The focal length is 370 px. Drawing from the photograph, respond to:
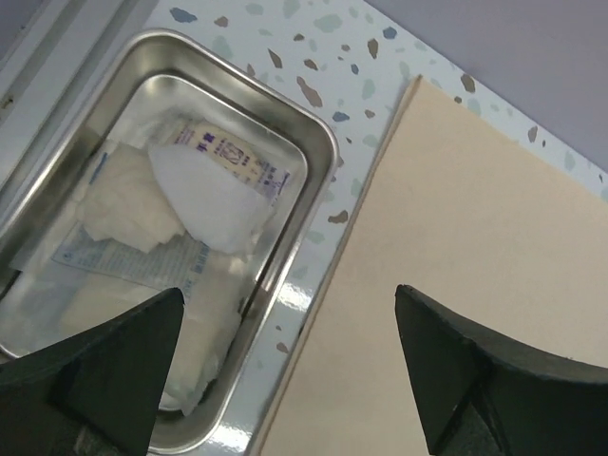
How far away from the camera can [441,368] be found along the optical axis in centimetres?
10.1

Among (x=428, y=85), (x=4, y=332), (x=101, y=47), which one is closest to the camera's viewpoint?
(x=4, y=332)

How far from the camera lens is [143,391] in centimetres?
11.0

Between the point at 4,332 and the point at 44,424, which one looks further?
the point at 4,332

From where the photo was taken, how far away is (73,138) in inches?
8.59

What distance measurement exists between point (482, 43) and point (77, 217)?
1.200 ft

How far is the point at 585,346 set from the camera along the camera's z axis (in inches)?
15.19

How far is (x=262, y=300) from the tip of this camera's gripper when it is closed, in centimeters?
11.3

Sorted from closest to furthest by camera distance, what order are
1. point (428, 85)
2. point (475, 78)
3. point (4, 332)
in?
point (4, 332) → point (428, 85) → point (475, 78)

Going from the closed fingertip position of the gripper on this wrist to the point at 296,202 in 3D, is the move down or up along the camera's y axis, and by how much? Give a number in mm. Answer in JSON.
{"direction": "up", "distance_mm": 47}

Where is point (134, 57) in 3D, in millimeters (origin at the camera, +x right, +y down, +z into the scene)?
(-114, -113, 238)

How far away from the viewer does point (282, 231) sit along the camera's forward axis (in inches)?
11.62

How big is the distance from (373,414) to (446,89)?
1.008ft

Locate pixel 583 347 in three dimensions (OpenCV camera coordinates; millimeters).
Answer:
(288, 122, 385)

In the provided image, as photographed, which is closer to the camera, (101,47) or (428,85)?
(101,47)

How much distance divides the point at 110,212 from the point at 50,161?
0.04 metres

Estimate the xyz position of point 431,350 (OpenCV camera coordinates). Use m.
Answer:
(0.035, 0.035, 0.108)

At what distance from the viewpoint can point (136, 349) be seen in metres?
0.10

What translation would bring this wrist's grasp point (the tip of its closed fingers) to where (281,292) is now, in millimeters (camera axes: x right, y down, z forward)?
(-14, 23, 142)

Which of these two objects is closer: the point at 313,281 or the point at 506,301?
the point at 313,281

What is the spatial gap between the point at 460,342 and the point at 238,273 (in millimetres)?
177

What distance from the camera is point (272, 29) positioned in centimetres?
30.9

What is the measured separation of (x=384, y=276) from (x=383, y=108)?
0.15m

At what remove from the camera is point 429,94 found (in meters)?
0.34

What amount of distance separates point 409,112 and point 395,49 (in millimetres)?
65

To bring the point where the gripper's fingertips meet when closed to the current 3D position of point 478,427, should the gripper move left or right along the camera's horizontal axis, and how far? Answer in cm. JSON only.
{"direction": "right", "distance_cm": 4.5}

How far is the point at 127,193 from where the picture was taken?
0.767ft
